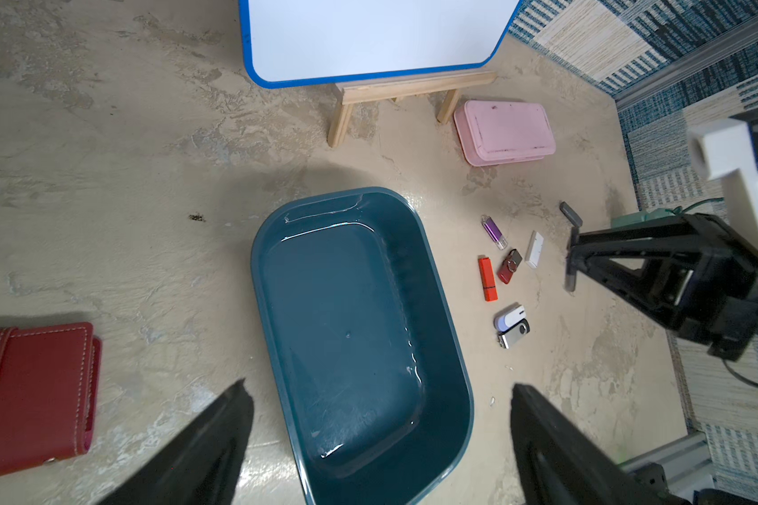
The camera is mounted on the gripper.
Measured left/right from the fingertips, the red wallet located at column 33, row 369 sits 222 millimetres to the left.
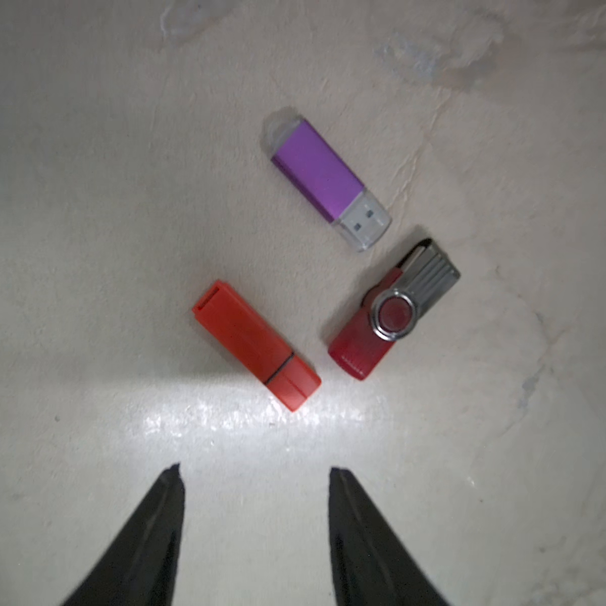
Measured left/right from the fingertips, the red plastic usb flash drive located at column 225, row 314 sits 13 millimetres to the left.
